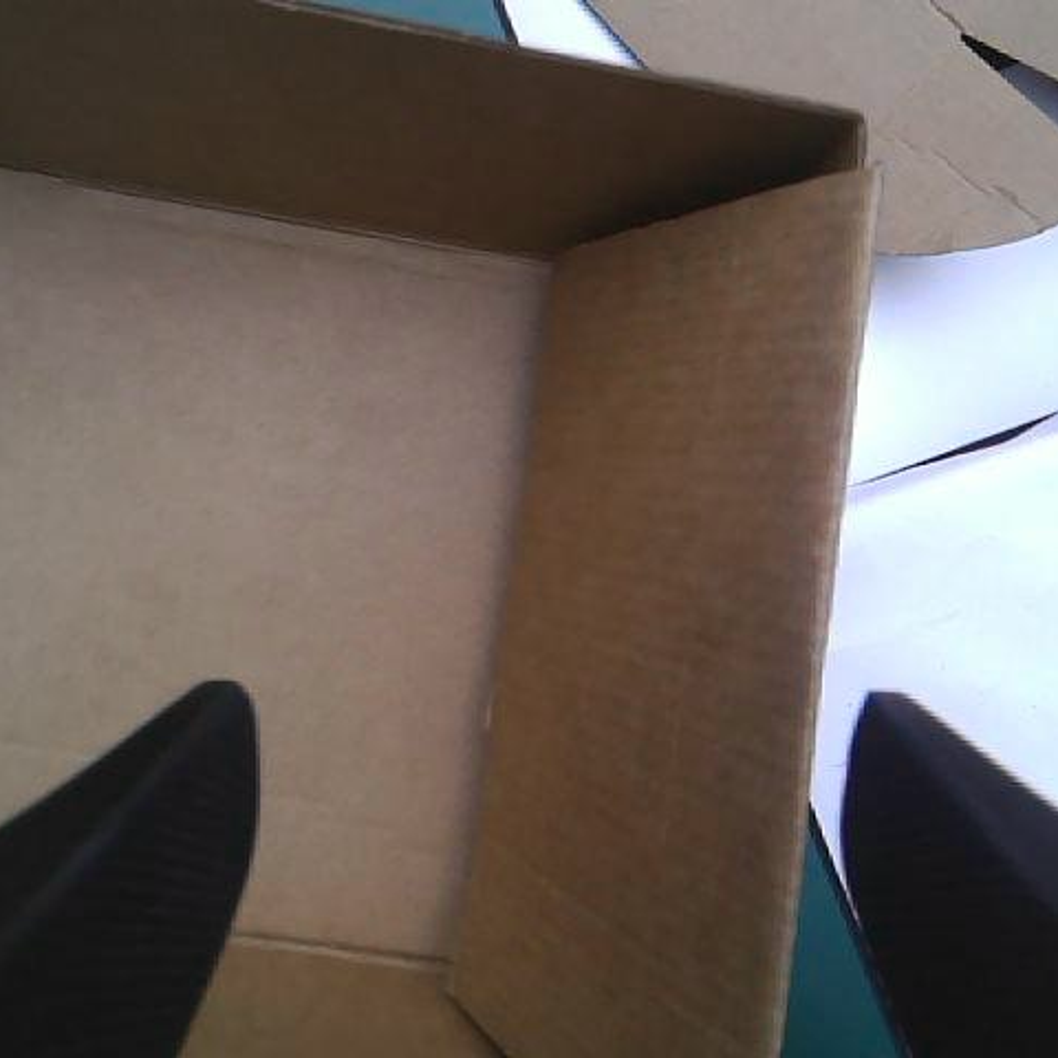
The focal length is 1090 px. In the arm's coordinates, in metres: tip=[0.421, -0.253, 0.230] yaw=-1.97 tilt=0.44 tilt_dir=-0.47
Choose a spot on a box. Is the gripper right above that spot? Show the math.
Box: at (378, 373)
Spot straight below the gripper: (523, 658)
Error right in the picture ≈ -0.038 m
Error up in the picture ≈ 0.069 m
Picture right, in the arm's axes = (cos(yaw), sin(yaw)) = (cos(-1.97), sin(-1.97)) = (-0.389, -0.921)
Picture up, in the arm's axes = (-sin(yaw), cos(yaw)) = (0.921, -0.389)
Move = error right · picture right + error up · picture up = -0.038 · (-0.389, -0.921) + 0.069 · (0.921, -0.389) = (0.078, 0.008) m
New position = tip + move = (0.421, -0.253) + (0.078, 0.008) = (0.499, -0.245) m
Length of the move = √(0.078² + 0.008²) = 0.078 m
Lined up (within 0.02 m)? 0.078 ≥ 0.02, so no
